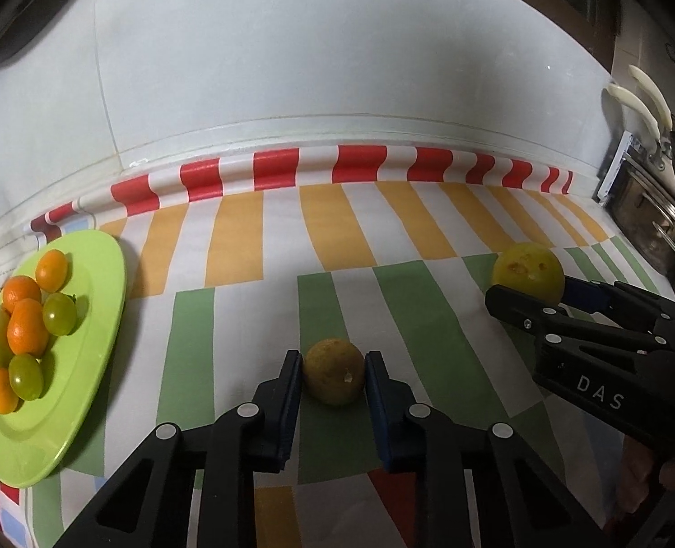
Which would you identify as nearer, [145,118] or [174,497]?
[174,497]

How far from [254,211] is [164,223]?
8.2 centimetres

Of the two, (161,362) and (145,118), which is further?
(145,118)

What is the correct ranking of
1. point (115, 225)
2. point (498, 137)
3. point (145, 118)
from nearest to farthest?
point (145, 118) → point (115, 225) → point (498, 137)

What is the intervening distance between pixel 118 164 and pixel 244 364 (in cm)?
23.3

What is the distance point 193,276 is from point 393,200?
6.80 inches

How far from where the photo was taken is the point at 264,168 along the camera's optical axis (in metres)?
0.218

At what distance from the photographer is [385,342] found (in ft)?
0.459

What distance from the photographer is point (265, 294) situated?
15.7cm

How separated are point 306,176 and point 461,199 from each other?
0.151 meters

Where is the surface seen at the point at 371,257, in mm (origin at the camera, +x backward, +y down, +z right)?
(-183, -11, 23)

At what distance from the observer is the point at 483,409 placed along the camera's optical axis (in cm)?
11.3

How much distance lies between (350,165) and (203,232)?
138 mm

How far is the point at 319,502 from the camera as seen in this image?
3.31 inches

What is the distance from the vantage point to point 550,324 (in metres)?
0.093

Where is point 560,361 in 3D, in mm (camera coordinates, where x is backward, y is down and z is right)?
(-73, 30, 82)

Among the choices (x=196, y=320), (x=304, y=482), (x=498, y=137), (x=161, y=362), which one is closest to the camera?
(x=304, y=482)

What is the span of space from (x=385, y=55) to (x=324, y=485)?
0.982ft

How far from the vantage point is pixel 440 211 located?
23.0 cm

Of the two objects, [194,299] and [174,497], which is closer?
[174,497]

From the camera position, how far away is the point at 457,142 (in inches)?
10.00

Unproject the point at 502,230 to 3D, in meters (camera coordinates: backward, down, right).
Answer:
(-0.221, -0.042, 0.152)

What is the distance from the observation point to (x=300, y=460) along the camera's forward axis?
0.318 ft
